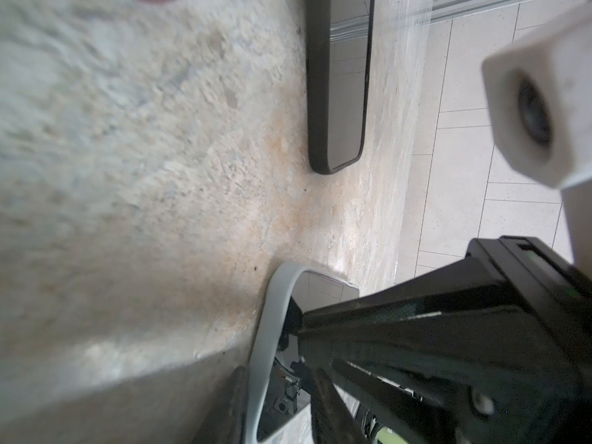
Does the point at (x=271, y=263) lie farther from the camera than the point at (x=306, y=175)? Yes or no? no
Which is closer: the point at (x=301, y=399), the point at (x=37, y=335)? the point at (x=37, y=335)
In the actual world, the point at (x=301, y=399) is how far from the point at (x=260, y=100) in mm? 130 mm
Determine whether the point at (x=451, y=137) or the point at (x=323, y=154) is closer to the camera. the point at (x=323, y=154)
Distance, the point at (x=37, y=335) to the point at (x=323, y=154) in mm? 117 mm
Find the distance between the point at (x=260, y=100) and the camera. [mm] 91 mm
